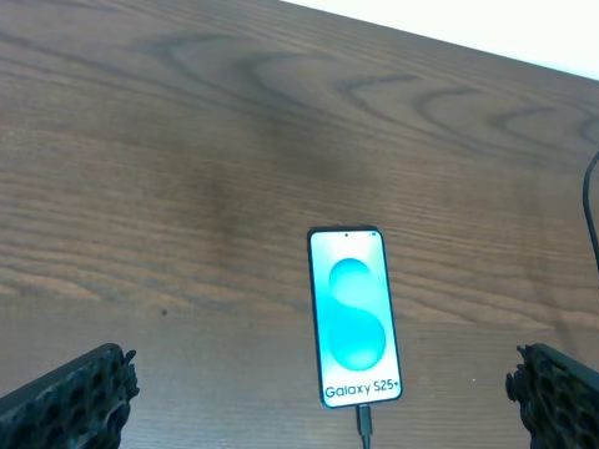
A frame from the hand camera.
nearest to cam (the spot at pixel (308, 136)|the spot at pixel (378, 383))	spot at pixel (378, 383)
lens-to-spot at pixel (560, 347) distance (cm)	41.6
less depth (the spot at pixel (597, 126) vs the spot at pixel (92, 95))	spot at pixel (92, 95)
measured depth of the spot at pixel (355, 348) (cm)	35.9
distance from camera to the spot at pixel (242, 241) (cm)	37.4
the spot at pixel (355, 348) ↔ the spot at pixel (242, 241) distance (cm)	14.0
